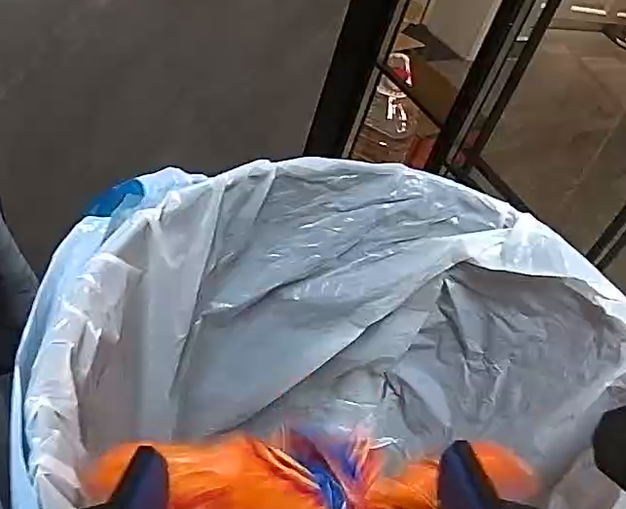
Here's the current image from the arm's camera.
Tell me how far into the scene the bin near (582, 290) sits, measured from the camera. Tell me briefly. Somewhere near 0.25 meters.
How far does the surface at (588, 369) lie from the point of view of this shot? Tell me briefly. Estimated at 0.25 meters.
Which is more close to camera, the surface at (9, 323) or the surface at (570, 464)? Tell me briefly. The surface at (570, 464) is closer.
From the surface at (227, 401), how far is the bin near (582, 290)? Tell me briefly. approx 0.21 meters
